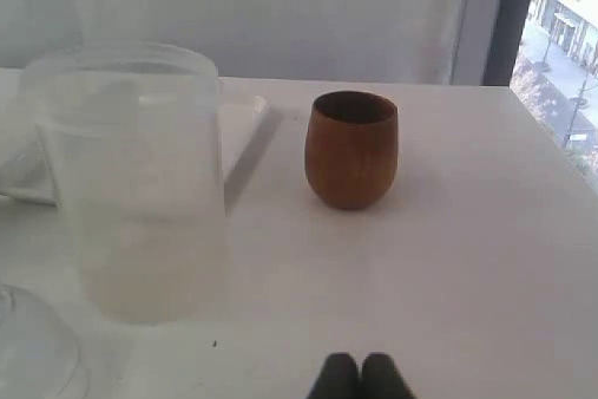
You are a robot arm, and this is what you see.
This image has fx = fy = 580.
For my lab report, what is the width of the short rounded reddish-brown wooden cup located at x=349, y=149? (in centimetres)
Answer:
7.1 cm
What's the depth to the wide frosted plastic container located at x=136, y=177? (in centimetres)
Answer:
27.9 cm
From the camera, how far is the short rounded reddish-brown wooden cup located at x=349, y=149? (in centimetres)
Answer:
42.1 cm
